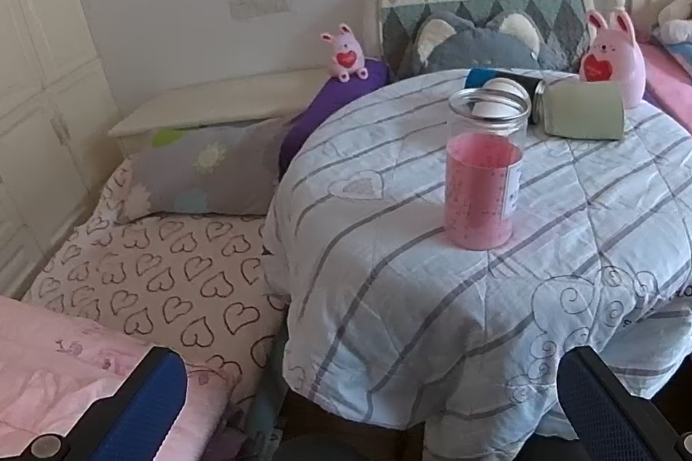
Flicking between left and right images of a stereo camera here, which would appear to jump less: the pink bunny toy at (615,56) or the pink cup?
the pink bunny toy
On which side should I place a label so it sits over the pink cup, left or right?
right
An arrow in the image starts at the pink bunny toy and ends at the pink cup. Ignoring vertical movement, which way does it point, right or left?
left
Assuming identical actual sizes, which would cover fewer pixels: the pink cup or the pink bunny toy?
the pink bunny toy
